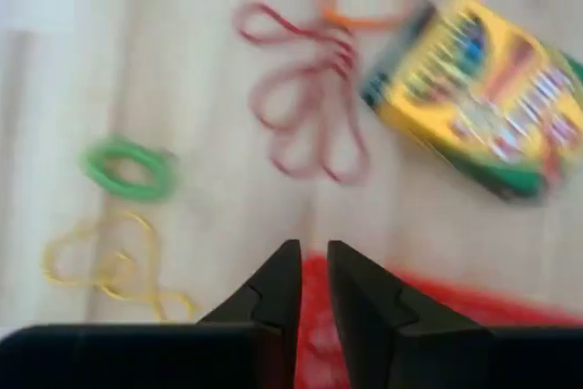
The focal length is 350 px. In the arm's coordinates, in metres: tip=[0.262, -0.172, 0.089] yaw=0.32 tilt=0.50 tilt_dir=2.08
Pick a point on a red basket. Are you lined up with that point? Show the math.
Red basket: at (492, 311)
Going straight down, the gripper lands at: (318, 252)
Offset right in the picture ~ 0.098 m
Offset up in the picture ~ -0.035 m
Picture right, in the arm's axes = (cos(yaw), sin(yaw)) = (cos(0.32), sin(0.32)) = (0.949, 0.315)
Picture up, in the arm's axes = (-sin(yaw), cos(yaw)) = (-0.315, 0.949)
Move = offset right * picture right + offset up * picture up = 0.098 * (0.949, 0.315) + (-0.035) * (-0.315, 0.949) = (0.104, -0.002) m
Target = tip + move = (0.262, -0.172) + (0.104, -0.002) = (0.366, -0.174) m
Length of the move = sqrt(0.104**2 + (-0.002)**2) = 0.104 m
Lined up (within 0.02 m)? 0.104 >= 0.02, so no
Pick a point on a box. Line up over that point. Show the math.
Box: at (495, 101)
Going straight down, the gripper lands at: (318, 252)
Offset right in the picture ~ 0.092 m
Offset up in the picture ~ 0.077 m
Picture right, in the arm's axes = (cos(yaw), sin(yaw)) = (cos(0.32), sin(0.32)) = (0.949, 0.315)
Picture up, in the arm's axes = (-sin(yaw), cos(yaw)) = (-0.315, 0.949)
Move = offset right * picture right + offset up * picture up = 0.092 * (0.949, 0.315) + 0.077 * (-0.315, 0.949) = (0.063, 0.102) m
Target = tip + move = (0.262, -0.172) + (0.063, 0.102) = (0.325, -0.070) m
Length of the move = sqrt(0.063**2 + 0.102**2) = 0.120 m
Lined up already (within 0.02 m)? 0.120 >= 0.02, so no
